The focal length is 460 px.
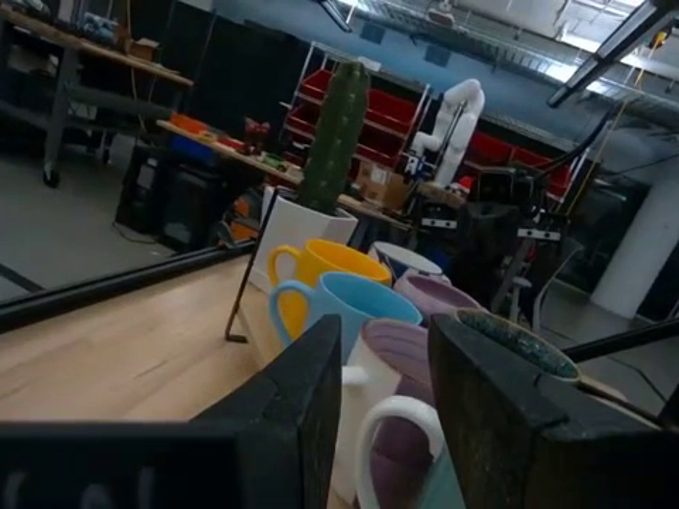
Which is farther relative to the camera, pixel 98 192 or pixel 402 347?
pixel 98 192

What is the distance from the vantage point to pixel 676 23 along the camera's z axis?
12.115ft

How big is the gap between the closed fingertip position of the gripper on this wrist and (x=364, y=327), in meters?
0.186

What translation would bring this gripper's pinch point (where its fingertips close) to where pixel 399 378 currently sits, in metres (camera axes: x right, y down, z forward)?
(0.020, 0.048, 0.141)

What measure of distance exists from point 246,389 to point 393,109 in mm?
4396

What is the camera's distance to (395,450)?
26.2cm

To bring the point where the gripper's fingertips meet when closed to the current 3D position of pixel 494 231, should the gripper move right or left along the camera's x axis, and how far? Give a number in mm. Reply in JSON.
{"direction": "right", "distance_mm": 175}

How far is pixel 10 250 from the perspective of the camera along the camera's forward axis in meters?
2.461

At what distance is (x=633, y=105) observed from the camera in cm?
482.8

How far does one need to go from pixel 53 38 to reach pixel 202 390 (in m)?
4.048

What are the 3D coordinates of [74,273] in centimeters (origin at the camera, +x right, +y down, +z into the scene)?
(-143.4, 10.4, 249.5)

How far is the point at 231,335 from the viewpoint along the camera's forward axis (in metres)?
0.519

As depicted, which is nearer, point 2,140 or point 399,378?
point 399,378

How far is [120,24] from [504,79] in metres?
4.042

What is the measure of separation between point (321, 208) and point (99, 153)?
4.753 meters

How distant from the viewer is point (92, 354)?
40.0 centimetres

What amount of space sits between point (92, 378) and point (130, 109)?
3972mm

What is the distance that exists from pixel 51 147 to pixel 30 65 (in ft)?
2.511

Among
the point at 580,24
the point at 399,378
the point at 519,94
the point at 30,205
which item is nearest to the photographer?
the point at 399,378

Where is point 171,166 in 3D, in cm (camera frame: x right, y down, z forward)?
(-118.9, -62.7, 327.8)

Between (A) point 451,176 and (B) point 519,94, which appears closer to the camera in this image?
(A) point 451,176

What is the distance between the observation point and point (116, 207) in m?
3.700

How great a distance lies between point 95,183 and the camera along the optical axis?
4.088 meters

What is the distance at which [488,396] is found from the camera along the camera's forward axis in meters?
0.072

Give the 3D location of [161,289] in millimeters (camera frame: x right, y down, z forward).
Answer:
(-218, 43, 567)

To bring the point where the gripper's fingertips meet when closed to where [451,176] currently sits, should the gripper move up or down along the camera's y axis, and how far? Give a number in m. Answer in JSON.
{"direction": "up", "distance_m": 0.500}

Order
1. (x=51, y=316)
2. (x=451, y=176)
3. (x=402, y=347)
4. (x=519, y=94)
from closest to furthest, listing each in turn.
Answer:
(x=402, y=347) → (x=51, y=316) → (x=451, y=176) → (x=519, y=94)
